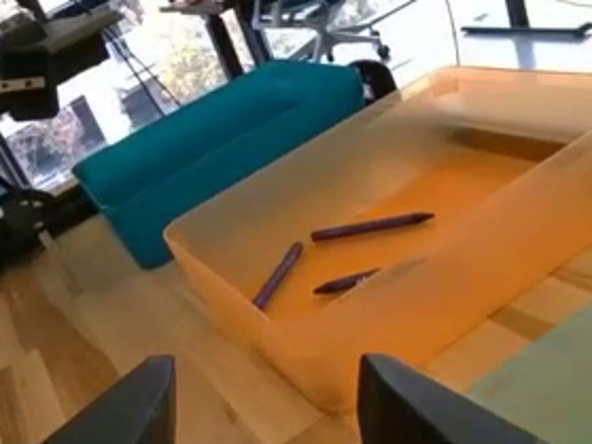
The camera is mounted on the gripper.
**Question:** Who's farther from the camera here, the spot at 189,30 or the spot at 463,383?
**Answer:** the spot at 189,30

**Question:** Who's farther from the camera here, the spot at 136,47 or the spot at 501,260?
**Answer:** the spot at 136,47

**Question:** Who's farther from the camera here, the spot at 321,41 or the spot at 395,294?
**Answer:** the spot at 321,41

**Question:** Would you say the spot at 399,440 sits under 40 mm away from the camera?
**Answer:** no

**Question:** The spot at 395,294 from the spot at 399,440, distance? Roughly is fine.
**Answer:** approximately 255 mm

